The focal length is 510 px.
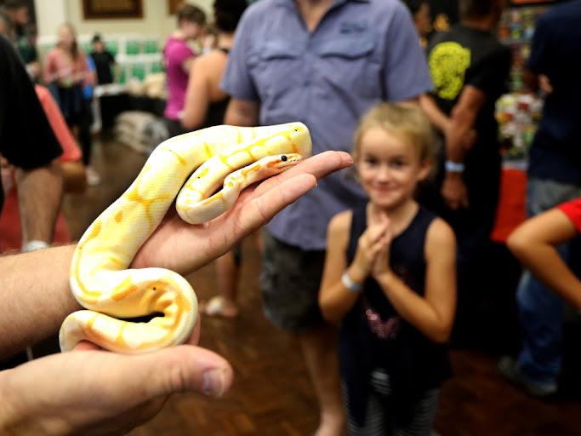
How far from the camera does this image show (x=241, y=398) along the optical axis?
2334mm

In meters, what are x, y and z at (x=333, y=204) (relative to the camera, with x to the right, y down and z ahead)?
(0.15, -0.05, 1.77)

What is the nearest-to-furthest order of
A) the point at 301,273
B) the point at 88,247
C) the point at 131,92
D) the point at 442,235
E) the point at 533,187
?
the point at 88,247 → the point at 442,235 → the point at 301,273 → the point at 533,187 → the point at 131,92

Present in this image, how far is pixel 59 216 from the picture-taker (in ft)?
6.80

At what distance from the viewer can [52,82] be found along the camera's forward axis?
615 centimetres

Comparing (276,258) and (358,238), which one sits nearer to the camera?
(358,238)

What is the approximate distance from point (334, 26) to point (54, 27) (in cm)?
1071

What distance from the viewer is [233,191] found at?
94cm

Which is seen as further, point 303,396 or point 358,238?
point 303,396

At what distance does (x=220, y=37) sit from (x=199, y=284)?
170cm

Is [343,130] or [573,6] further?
[573,6]

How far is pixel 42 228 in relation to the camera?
1572 mm

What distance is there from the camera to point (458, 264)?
8.59ft

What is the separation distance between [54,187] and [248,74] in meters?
0.78

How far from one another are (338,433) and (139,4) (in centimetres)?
1164

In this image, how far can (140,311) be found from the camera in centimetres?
88

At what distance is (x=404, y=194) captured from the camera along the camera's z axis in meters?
1.51

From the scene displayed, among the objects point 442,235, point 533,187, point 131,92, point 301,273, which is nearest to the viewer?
point 442,235

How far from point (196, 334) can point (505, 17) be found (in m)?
3.84

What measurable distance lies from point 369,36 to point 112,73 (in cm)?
927

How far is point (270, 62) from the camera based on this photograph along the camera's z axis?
175 cm

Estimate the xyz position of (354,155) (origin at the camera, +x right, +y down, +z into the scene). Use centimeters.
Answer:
(20, -20, 163)

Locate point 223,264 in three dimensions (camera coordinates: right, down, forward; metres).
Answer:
(-0.40, 0.28, 3.03)
